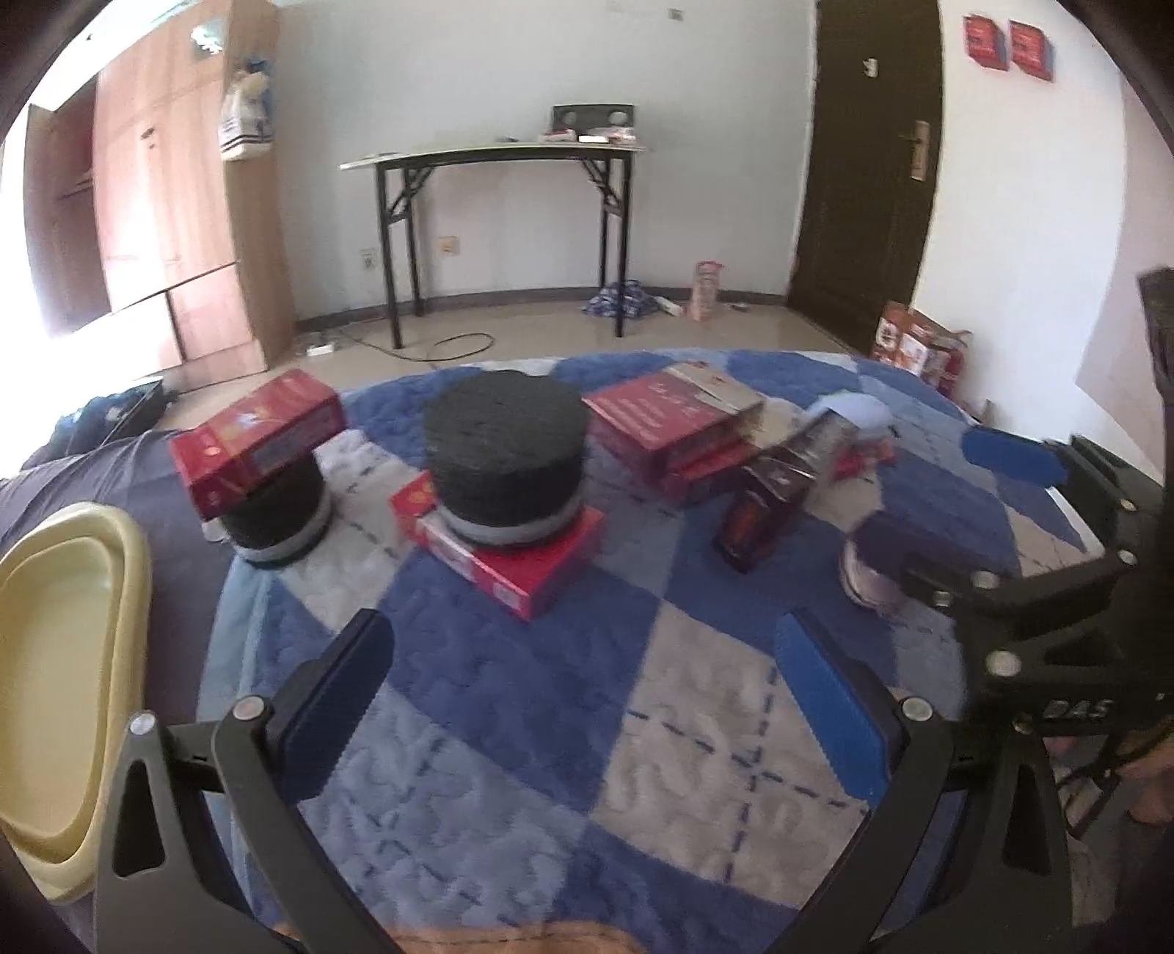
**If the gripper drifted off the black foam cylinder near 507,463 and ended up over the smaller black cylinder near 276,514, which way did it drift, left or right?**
Left.

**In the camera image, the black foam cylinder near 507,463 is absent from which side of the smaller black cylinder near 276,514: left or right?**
Left.

